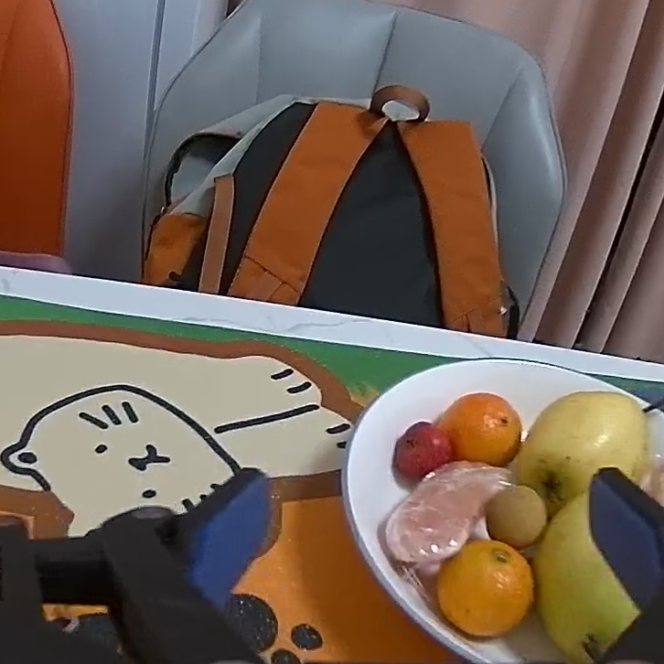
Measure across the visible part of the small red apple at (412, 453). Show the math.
True size ≈ 2.9 cm
Endpoints: (393, 464), (447, 434)
Size in the image = sqrt((447 - 393)^2 + (464 - 434)^2) = 62 px
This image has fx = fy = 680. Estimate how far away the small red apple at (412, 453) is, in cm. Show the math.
Distance = focal length * true size / size in the image = 680 * 2.9 / 62 = 31.8 cm
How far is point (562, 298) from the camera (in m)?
1.707
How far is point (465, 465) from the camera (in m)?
0.308
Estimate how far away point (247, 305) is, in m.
0.434
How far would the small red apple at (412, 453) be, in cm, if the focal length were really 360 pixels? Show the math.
Distance = focal length * true size / size in the image = 360 * 2.9 / 62 = 16.8 cm
